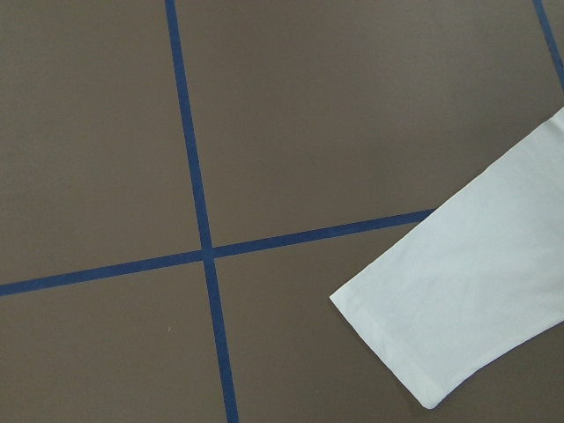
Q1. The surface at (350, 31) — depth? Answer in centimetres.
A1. About 43 centimetres

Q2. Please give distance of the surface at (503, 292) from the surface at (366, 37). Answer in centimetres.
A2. About 29 centimetres

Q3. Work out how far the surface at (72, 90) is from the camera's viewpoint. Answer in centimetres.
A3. About 40 centimetres

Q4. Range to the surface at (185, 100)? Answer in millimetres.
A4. About 404 millimetres

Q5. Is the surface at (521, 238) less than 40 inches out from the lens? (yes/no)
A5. Yes

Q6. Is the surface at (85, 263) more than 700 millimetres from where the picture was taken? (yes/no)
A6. No

